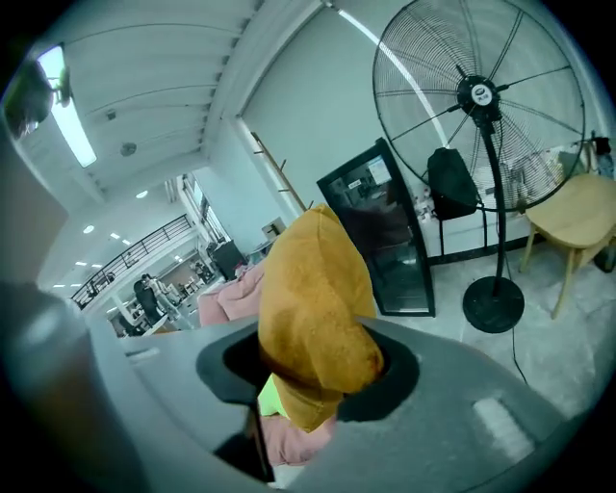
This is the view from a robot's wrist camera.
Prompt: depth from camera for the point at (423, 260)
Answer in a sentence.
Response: Its depth is about 2.0 ft.

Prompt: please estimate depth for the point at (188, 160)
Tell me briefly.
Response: Somewhere near 6.3 ft.

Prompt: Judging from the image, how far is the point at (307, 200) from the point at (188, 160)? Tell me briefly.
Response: 7.6 ft

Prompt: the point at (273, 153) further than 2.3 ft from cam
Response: Yes

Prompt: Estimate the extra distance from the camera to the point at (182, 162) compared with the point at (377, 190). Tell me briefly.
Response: Estimated 4.2 ft.

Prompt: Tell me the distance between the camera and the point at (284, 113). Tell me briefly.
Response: About 4.1 ft from the camera.

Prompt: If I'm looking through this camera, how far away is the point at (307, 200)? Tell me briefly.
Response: Somewhere near 5.6 ft.

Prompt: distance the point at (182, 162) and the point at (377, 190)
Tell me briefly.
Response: approx 9.9 ft

